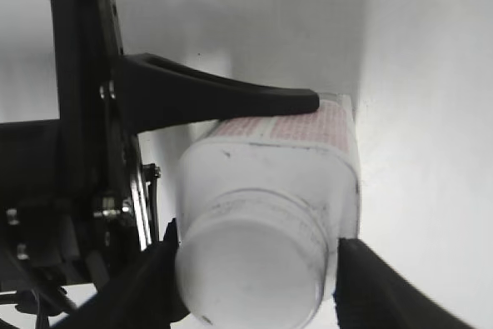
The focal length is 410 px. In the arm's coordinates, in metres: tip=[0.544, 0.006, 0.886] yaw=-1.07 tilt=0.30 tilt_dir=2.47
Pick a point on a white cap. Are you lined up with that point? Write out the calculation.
White cap: pixel (252, 287)
Where the gripper would land: (254, 270)
Offset right in the picture: about 0.005 m
Offset up in the picture: about 0.015 m (as if seen from straight overhead; perspective puts the point's pixel below the landing spot)
Picture right, in the arm's axes = (cos(yaw), sin(yaw)) = (cos(-1.07), sin(-1.07)) = (0.480, -0.877)
Picture up, in the arm's axes = (-sin(yaw), cos(yaw)) = (0.877, 0.480)
Move = offset right * picture right + offset up * picture up = 0.005 * (0.480, -0.877) + 0.015 * (0.877, 0.480) = (0.016, 0.003) m
Target = tip + move = (0.544, 0.006) + (0.016, 0.003) = (0.560, 0.009) m
Distance to move = sqrt(0.016^2 + 0.003^2) = 0.016 m
Lined up (within 0.02 m)? 0.016 < 0.02, so yes
